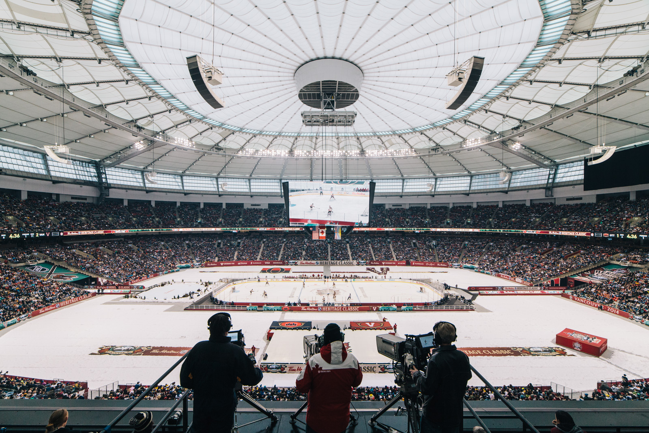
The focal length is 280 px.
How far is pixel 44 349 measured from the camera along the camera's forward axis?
20.1 metres

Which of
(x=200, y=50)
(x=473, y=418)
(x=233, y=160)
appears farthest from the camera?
(x=233, y=160)

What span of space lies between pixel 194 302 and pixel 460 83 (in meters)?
31.6

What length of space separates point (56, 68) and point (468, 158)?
176 feet

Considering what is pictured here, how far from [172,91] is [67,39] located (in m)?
8.11

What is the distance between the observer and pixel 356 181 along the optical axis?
3634 centimetres

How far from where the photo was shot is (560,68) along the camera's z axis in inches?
872

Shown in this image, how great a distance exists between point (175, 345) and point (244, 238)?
4310cm

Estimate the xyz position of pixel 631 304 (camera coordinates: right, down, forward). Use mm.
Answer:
(29247, 8389, 27109)

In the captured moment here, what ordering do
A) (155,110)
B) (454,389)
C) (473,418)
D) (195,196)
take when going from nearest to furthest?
1. (454,389)
2. (473,418)
3. (155,110)
4. (195,196)

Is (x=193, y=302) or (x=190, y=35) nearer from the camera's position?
(x=190, y=35)

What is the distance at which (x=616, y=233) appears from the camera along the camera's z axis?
3678 cm

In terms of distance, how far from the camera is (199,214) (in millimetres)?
63031

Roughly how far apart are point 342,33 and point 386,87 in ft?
26.8

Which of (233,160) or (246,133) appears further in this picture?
(233,160)

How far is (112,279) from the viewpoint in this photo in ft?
131

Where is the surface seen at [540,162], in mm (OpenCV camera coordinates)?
(33556, -8318, 44188)

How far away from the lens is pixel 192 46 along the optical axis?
61.3ft

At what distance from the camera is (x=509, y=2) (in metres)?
15.1

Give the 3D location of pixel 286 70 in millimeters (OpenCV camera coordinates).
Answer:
(-3009, -11495, 22328)

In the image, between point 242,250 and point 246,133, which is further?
point 242,250

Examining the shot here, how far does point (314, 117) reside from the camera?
2834 cm

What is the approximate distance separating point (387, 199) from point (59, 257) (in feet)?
195
